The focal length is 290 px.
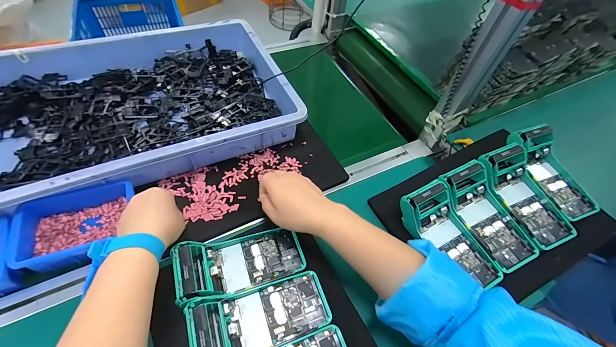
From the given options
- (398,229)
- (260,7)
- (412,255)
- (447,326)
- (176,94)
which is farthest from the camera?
(260,7)

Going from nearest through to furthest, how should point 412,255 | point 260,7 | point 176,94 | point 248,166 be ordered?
point 412,255 < point 248,166 < point 176,94 < point 260,7

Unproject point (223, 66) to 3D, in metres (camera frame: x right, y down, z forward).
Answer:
(-0.189, -0.238, 0.637)

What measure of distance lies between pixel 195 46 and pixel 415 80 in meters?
0.52

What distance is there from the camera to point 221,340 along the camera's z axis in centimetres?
31.9

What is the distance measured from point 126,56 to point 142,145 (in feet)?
0.79

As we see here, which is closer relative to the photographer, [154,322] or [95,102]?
[154,322]

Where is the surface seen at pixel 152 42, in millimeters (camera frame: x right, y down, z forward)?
(-335, -282, 615)

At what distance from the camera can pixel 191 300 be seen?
0.34 m

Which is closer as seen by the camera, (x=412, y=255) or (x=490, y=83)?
(x=412, y=255)

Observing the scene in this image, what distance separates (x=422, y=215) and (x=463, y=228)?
76 mm

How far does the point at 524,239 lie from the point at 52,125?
2.676 feet

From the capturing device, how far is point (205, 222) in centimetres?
45.2

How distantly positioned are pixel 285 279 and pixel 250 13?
2538mm

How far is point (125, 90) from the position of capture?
56.9 cm

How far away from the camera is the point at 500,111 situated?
64.5 centimetres

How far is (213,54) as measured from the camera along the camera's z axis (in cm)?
68.7

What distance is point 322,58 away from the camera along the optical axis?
32.23 inches

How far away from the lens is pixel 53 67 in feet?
1.86

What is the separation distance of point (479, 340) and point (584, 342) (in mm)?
84

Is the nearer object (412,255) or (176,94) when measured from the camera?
(412,255)

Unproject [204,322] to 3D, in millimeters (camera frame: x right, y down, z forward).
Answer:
(-115, 165, 319)

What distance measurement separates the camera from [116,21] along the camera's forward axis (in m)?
1.44
